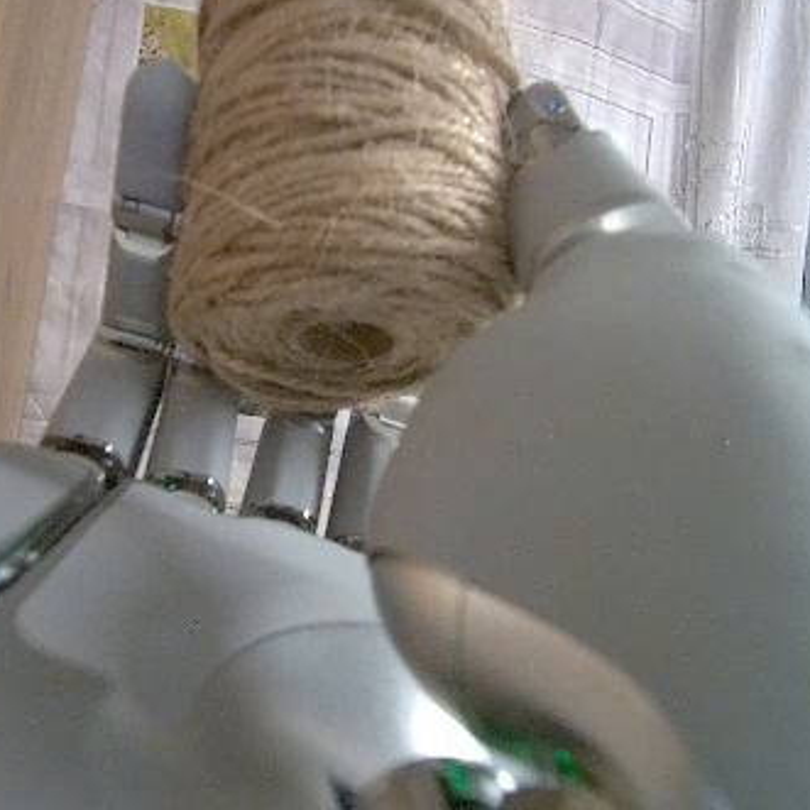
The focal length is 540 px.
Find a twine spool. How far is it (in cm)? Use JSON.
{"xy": [343, 150], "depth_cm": 8.7}
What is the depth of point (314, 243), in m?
0.085
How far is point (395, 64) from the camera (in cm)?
9.0
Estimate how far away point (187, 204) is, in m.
0.101
